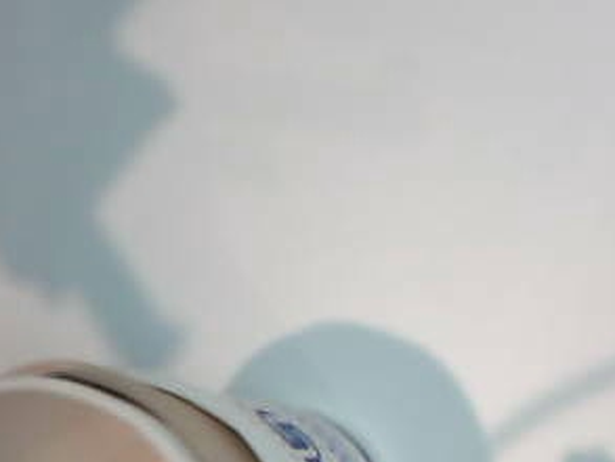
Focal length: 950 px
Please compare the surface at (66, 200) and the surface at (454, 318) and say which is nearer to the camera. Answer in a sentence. Out of the surface at (66, 200) and the surface at (454, 318), closest to the camera is the surface at (454, 318).
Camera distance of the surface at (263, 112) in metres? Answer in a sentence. The surface at (263, 112) sits 0.263 m from the camera.
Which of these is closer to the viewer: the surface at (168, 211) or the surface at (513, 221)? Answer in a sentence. Of the two, the surface at (168, 211) and the surface at (513, 221), the one nearest the camera is the surface at (513, 221).
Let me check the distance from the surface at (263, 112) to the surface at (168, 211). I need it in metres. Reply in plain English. Straight-line distance, the surface at (263, 112) to the surface at (168, 211): 0.039 m.
